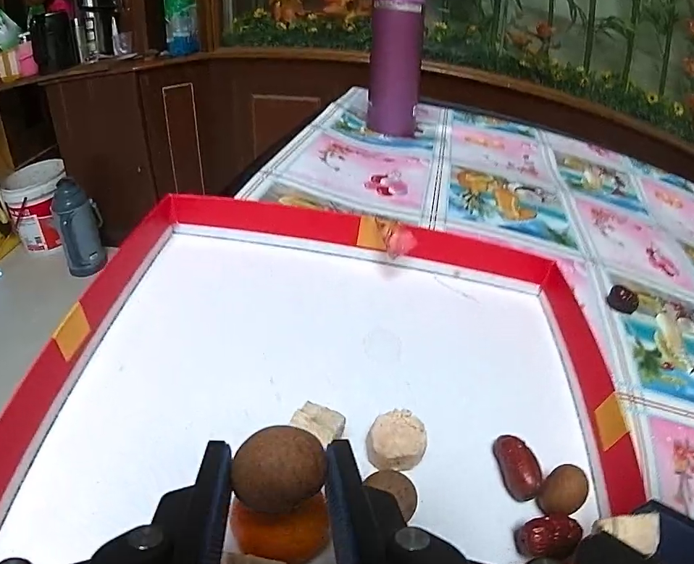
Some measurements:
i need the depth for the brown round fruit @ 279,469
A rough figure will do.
10 centimetres
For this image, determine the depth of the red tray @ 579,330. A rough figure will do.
23 centimetres
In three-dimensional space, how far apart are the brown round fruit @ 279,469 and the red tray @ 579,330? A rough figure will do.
20 centimetres
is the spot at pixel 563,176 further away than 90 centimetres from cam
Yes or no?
no
